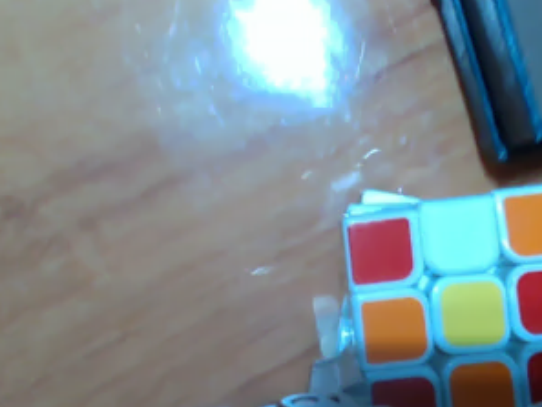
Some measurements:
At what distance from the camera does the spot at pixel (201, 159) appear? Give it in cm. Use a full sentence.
The spot at pixel (201, 159) is at a depth of 29.9 centimeters.
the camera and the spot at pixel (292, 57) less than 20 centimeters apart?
no
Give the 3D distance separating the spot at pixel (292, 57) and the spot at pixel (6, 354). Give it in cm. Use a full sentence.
The segment joining the spot at pixel (292, 57) and the spot at pixel (6, 354) has a length of 14.7 centimeters.
